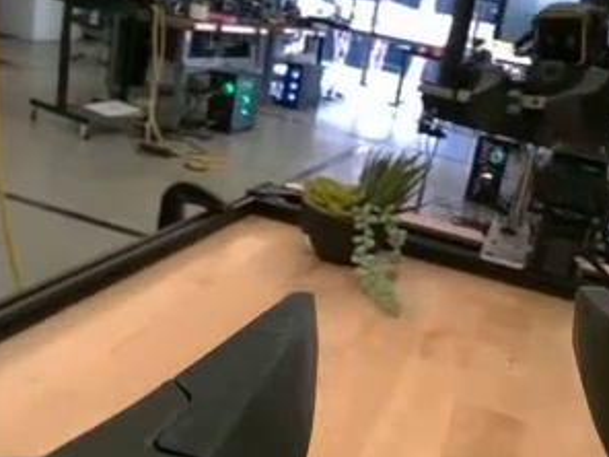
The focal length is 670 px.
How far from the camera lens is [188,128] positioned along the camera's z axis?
4948mm

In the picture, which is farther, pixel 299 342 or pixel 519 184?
pixel 519 184

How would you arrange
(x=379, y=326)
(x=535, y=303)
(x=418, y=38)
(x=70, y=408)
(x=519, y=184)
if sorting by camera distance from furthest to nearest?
(x=418, y=38) > (x=519, y=184) > (x=535, y=303) > (x=379, y=326) > (x=70, y=408)

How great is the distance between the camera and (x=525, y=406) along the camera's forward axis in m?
0.488

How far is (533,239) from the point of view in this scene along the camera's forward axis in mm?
741

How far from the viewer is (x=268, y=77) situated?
221.15 inches

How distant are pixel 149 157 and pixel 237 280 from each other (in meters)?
3.673

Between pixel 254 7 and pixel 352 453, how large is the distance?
5276mm

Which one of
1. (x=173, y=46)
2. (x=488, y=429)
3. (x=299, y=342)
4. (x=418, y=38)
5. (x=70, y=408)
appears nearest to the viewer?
(x=299, y=342)

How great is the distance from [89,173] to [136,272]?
3.214 metres

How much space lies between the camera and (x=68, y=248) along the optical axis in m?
2.720

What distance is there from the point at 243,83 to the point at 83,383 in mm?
4834

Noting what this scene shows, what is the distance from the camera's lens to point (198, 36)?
485.3 centimetres

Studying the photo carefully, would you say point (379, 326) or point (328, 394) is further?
point (379, 326)

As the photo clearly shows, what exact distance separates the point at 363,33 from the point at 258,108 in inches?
43.36

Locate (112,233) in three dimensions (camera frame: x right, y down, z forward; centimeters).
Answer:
(-80.1, 1.7, 292.5)

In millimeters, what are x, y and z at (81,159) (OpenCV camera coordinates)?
(-1233, -391, 3864)

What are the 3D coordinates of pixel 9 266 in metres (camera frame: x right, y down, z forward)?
(-1.024, 0.129, 2.466)

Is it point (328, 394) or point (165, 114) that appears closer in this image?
point (328, 394)

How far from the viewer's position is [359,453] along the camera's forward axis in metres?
0.409

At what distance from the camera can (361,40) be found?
17.430ft

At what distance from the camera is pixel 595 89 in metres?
0.478

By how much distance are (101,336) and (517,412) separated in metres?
0.303
